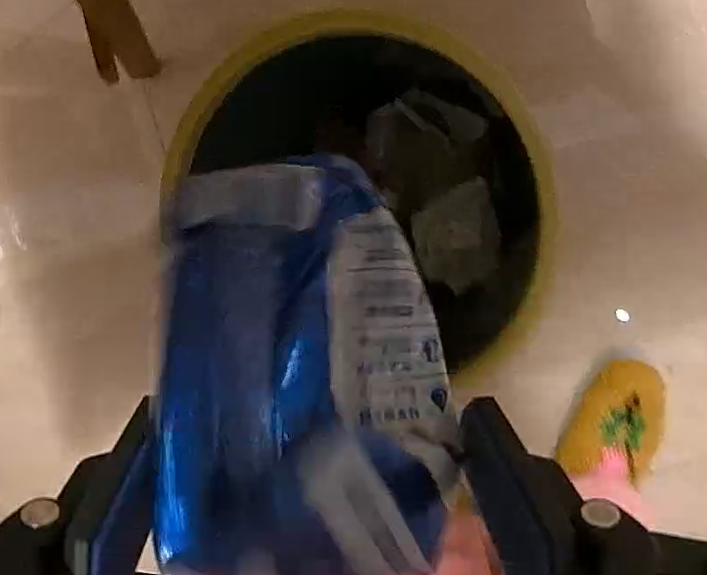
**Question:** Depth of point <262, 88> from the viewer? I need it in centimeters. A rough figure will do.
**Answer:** 32

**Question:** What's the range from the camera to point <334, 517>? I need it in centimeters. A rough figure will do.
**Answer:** 9

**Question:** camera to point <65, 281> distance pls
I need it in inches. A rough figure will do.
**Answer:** 28

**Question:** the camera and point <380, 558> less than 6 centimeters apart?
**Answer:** No.

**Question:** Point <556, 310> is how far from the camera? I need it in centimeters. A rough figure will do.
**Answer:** 53

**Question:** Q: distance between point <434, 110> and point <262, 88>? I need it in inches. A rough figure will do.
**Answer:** 6

